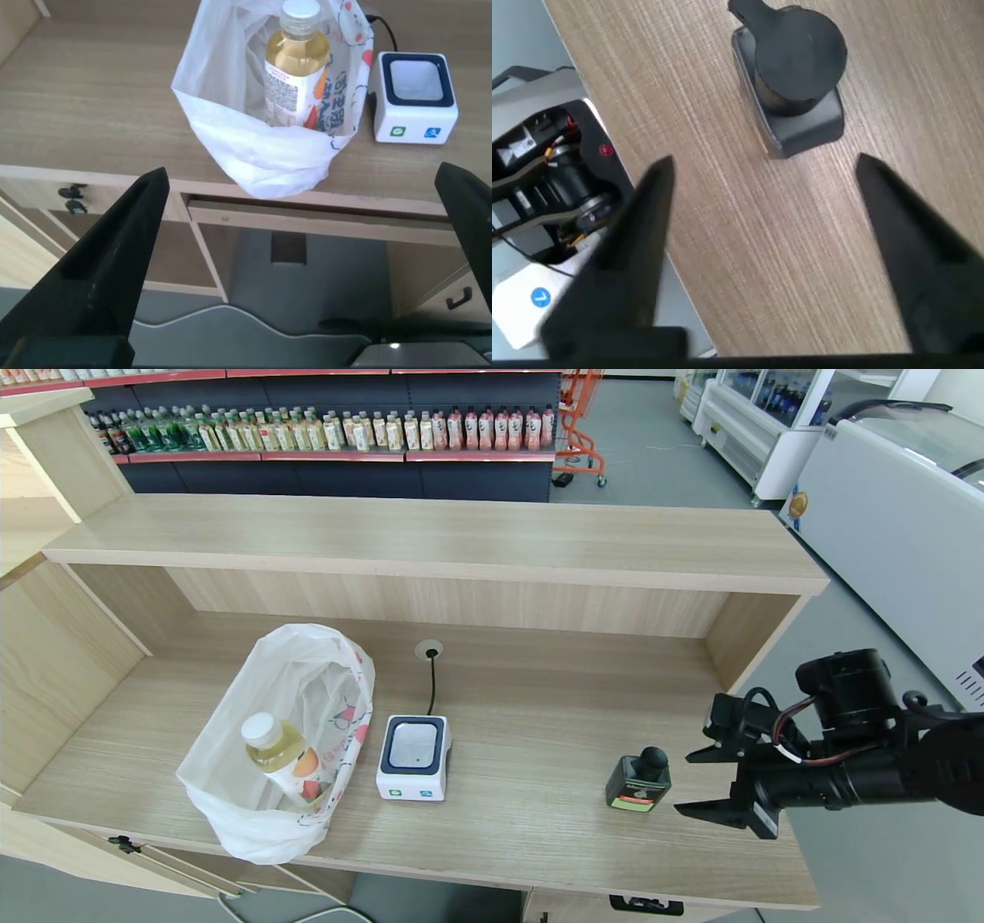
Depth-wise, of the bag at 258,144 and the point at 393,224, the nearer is the bag at 258,144.
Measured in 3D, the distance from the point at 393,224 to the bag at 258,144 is 261 millimetres.
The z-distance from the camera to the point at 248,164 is 371 millimetres.
